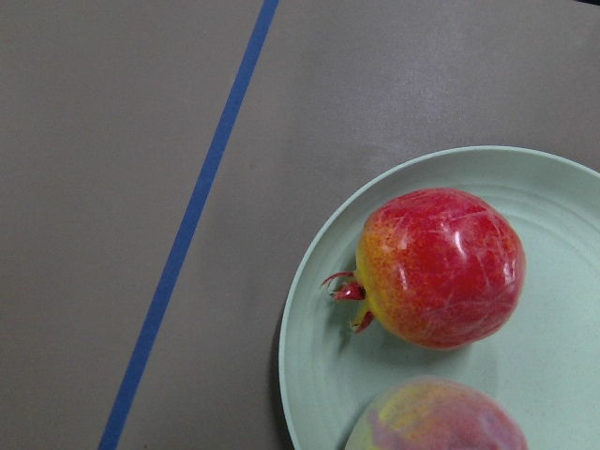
The scene depth at the surface at (262, 39) is eleven inches.
The surface at (428, 237) lies at roughly seven inches from the camera.
The distance between the lens and the surface at (559, 334) is nine inches.
The estimated depth of the surface at (140, 233) from the camera is eleven inches.
The camera sees the surface at (590, 375) at a depth of nine inches.
